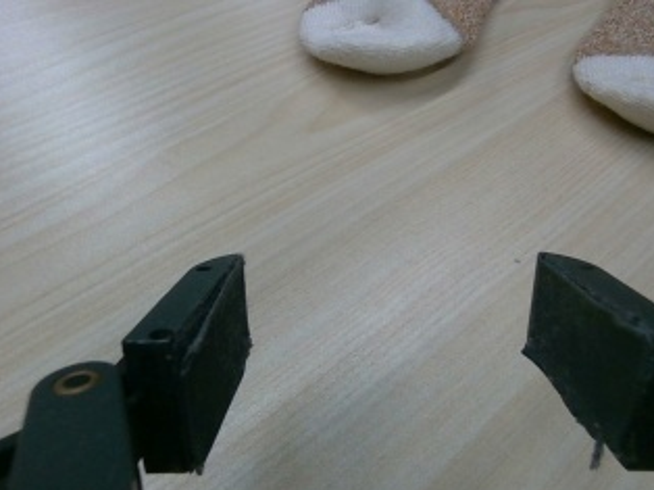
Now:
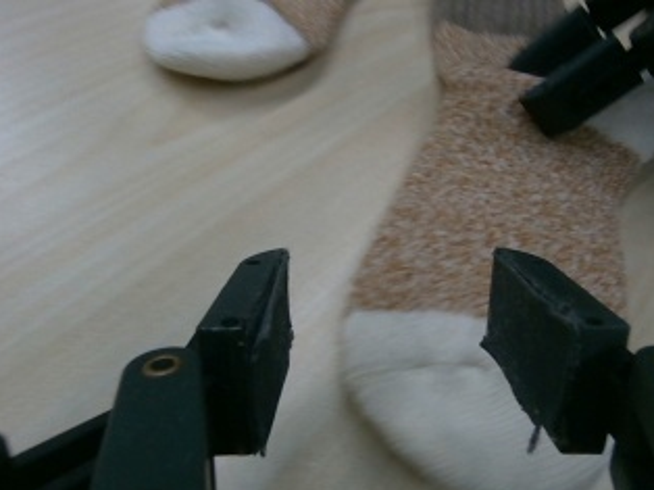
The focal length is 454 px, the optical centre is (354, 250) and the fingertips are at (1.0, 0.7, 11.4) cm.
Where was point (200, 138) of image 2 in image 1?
[353, 129]
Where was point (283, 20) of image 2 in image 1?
[440, 15]
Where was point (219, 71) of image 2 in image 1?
[375, 64]
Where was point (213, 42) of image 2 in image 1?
[373, 36]
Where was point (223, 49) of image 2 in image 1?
[385, 41]
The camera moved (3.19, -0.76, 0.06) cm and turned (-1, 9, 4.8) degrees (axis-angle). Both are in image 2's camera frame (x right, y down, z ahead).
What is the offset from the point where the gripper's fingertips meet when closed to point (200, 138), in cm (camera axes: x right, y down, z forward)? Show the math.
In image 1: (353, 129)
Lens distortion: small
With the camera's turn undone = (353, 129) rotated by (1, -9, -4.8) degrees = (270, 122)
Disparity in x = 270 - 200 = 70 px
Pixels from centre = 270 - 354 = -84 px
Depth = (focal length · move right - pixels from centre · move ahead) / disparity = (454 · 3.19 - (-84) · 0.06) / 70 = (1448.26 - (-5.04)) / 70 = 1453.3 / 70 = 20.8 cm
Right of the camera = (x - centre x) · depth / focal length = (200 - 354) · 20.8 / 454 = -7.1 cm
Down from the camera = (y - centre y) · depth / focal length = (138 - 250) · 20.8 / 454 = -5.1 cm
From the fingertips = (right, down, depth) - fingertips = (-7.1, -5.1, 20.8) - (1.0, 0.7, 11.4) = (-8.1, -5.8, 9.4) cm
Would closing now pinch that exact spot? no
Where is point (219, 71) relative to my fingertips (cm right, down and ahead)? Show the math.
In image 1: (375, 64)
Lens distortion: small
With the camera's turn undone = (375, 64) rotated by (1, -9, -4.8) degrees = (287, 55)
Disparity in x = 287 - 219 = 68 px
Pixels from centre = 287 - 354 = -67 px
Depth = (focal length · move right - pixels from centre · move ahead) / disparity = (454 · 3.19 - (-67) · 0.06) / 68 = (1448.26 - (-4.02)) / 68 = 1452.28 / 68 = 21.4 cm
Right of the camera = (x - centre x) · depth / focal length = (219 - 354) · 21.4 / 454 = -6.4 cm
Down from the camera = (y - centre y) · depth / focal length = (71 - 250) · 21.4 / 454 = -8.4 cm
From the fingertips = (right, down, depth) - fingertips = (-6.4, -8.4, 21.4) - (1.0, 0.7, 11.4) = (-7.4, -9.1, 10.0) cm
Would closing now pinch that exact spot? no
